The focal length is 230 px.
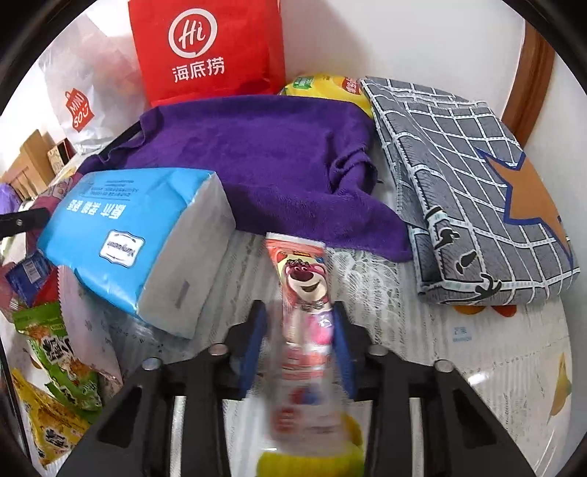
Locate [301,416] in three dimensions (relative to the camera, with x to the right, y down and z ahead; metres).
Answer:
(0.002, 0.085, 0.092)

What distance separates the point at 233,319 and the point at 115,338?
0.298 feet

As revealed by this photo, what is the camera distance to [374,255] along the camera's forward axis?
149 mm

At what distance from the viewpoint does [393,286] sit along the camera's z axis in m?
0.14

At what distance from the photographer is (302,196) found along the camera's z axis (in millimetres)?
130

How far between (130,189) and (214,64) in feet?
0.83

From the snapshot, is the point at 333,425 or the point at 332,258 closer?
the point at 333,425

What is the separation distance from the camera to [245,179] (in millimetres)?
187

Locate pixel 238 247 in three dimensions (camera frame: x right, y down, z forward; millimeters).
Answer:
(-41, -2, 152)

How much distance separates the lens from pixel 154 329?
115mm

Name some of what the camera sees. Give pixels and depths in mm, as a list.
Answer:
- slim pink bear-print snack pack (302, 281): 119 mm
- grey grid cloth (466, 175): 173 mm
- purple towel (257, 153): 213 mm

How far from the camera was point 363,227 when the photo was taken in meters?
0.14

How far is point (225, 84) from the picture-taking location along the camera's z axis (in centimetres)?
24.7

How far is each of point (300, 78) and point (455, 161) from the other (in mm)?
248

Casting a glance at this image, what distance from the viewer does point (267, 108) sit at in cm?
26.1

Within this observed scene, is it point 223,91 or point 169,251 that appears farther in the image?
point 223,91

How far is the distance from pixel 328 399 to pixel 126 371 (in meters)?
0.13

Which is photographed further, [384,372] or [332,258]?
[332,258]
